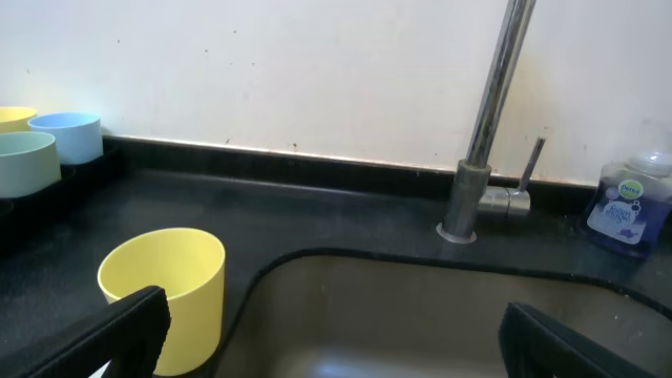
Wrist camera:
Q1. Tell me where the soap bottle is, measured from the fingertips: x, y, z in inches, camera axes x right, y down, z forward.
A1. [12.9, 0.1, 11.4]

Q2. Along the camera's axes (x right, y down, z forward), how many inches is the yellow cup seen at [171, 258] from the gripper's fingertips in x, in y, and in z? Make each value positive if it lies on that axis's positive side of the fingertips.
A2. [-4.9, 0.8, 6.3]

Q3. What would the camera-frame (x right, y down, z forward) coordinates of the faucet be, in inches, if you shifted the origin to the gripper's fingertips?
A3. [6.2, -0.9, 11.1]

